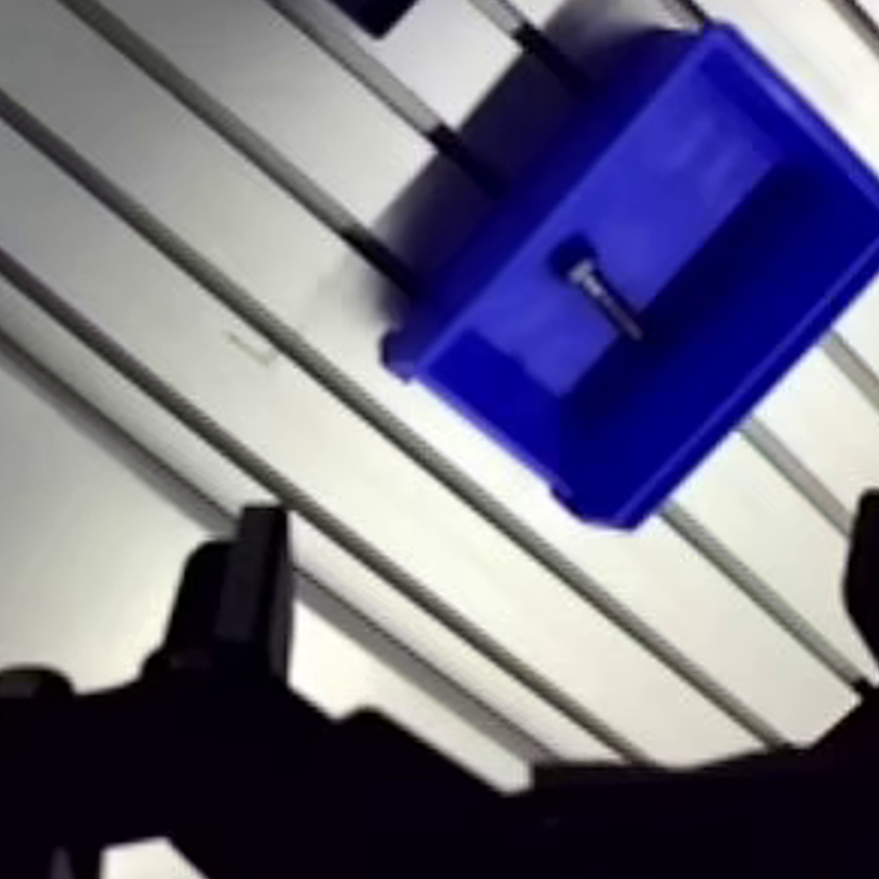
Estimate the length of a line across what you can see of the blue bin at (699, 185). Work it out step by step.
True size ≈ 11.2 cm
Edge pixels: (532, 172), (772, 383)
Size in the image = √((772 - 532)² + (383 - 172)²) = 320 px
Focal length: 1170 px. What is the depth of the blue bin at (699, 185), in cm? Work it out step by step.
Distance from the camera = focal length × true size / size in the image = 1170 × 11.2 / 320 = 41.0 cm
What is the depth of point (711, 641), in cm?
50.6
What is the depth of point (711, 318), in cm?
43.0
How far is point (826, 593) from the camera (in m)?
0.497
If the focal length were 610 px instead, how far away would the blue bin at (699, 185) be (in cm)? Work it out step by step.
Distance from the camera = focal length × true size / size in the image = 610 × 11.2 / 320 = 21.4 cm
